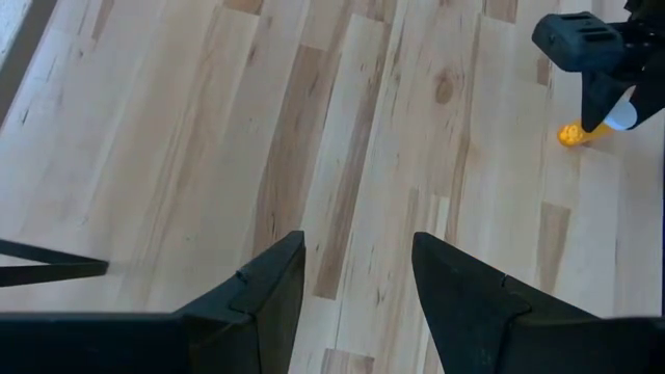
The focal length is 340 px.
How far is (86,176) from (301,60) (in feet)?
0.717

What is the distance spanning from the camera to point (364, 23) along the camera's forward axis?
0.345 m

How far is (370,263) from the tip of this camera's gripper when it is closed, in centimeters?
20.0

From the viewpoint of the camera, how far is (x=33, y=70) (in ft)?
0.973

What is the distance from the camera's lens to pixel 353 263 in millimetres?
301

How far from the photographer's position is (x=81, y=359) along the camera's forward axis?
0.035 m

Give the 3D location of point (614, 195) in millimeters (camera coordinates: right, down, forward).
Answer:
(289, 6, 344)

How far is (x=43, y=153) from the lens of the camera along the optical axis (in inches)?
11.22

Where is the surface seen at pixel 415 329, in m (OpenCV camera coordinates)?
(0.071, 0.124, 0.297)

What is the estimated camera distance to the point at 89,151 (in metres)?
0.290

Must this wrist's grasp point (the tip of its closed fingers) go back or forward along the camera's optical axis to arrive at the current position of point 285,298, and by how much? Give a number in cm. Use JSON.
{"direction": "back", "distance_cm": 3.4}

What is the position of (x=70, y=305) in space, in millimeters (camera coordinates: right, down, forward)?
(-212, 93, 267)

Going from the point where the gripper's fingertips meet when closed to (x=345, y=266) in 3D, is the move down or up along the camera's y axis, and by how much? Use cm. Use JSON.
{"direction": "down", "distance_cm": 4.9}

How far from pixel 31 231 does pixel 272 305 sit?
31.6 cm

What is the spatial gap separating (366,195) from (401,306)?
0.104 meters

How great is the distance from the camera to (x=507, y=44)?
14.22 inches

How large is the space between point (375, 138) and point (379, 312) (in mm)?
160

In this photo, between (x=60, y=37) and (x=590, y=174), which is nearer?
(x=60, y=37)

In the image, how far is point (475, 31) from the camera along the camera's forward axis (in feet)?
1.179

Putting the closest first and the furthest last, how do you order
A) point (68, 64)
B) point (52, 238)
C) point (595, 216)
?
point (52, 238), point (68, 64), point (595, 216)

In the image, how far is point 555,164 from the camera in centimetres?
34.2

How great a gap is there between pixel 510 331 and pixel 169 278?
0.926ft

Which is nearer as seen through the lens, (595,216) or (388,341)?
(388,341)

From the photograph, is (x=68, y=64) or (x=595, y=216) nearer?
(x=68, y=64)

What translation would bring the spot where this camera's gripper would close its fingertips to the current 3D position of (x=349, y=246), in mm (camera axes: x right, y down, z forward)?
(3, 32, 194)

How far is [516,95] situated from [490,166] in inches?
3.42

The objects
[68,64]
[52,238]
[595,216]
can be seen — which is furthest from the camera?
[595,216]
